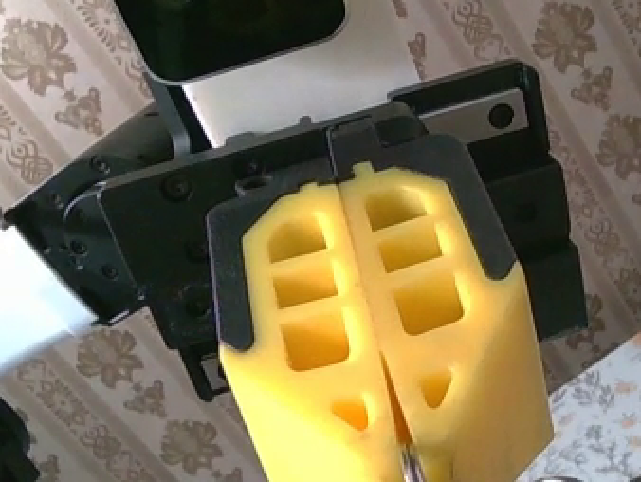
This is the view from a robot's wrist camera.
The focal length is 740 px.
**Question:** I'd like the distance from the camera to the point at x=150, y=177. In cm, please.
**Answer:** about 16.0 cm

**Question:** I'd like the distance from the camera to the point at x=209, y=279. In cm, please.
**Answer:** about 17.0 cm

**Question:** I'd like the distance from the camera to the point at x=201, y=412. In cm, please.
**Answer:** about 80.5 cm

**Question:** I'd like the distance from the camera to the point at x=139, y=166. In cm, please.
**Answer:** about 25.6 cm

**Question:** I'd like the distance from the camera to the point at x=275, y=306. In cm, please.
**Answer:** about 12.4 cm

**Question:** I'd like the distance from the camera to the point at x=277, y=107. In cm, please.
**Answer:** about 16.5 cm

